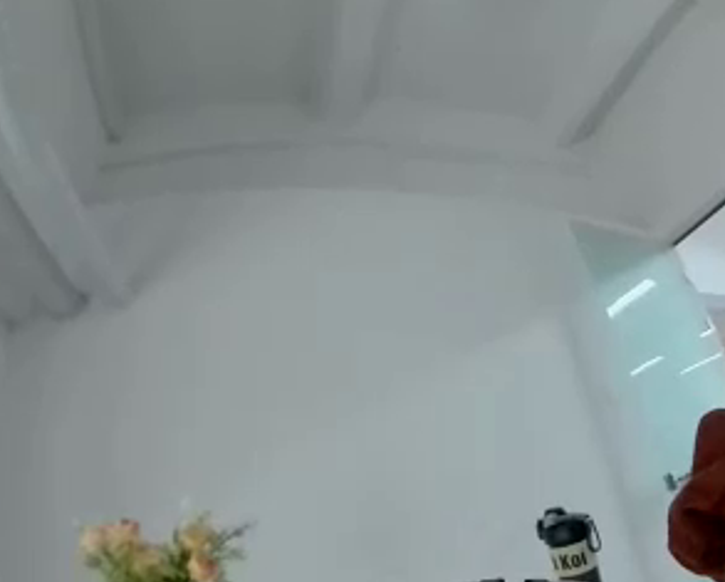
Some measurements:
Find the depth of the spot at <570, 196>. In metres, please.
The spot at <570, 196> has a depth from the camera of 2.02 m.

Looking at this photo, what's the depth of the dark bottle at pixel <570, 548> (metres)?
The dark bottle at pixel <570, 548> has a depth from the camera of 0.44 m.

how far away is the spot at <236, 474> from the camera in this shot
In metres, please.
The depth of the spot at <236, 474> is 1.06 m.

